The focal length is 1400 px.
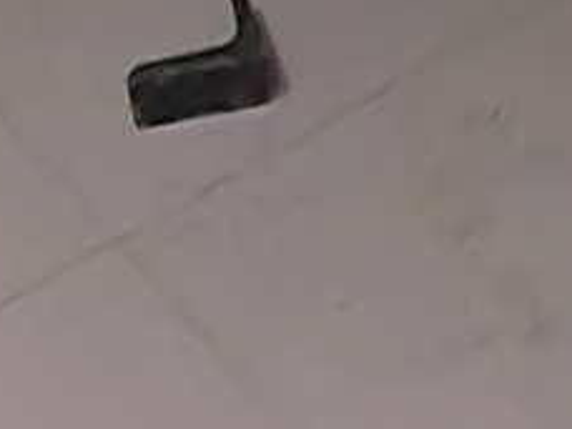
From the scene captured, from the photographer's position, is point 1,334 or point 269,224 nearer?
point 1,334

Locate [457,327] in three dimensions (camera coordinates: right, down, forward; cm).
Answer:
(7.5, 4.9, 60.9)

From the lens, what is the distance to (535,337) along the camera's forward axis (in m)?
0.608

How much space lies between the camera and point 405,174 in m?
0.676

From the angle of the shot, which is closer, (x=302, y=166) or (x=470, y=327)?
(x=470, y=327)

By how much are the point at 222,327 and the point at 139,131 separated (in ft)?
0.420

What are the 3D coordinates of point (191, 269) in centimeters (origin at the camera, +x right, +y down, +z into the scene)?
(-4.2, 2.5, 62.0)

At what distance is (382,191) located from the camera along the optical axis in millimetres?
674

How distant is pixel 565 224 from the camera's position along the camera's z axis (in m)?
0.639

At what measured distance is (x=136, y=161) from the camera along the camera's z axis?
0.679 m

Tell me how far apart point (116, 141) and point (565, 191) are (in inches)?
8.64

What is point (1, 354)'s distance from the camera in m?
0.597

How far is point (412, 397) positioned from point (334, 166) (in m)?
0.148

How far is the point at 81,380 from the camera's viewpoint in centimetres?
58.6

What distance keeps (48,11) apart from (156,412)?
18.9 cm

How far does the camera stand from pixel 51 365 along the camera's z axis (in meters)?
0.593

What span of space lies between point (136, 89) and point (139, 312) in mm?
143

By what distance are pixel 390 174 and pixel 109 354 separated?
17.2cm

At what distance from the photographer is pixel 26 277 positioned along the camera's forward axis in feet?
2.050

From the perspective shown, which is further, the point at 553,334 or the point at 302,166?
the point at 302,166

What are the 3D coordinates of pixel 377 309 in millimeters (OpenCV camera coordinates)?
(41, 42, 621)
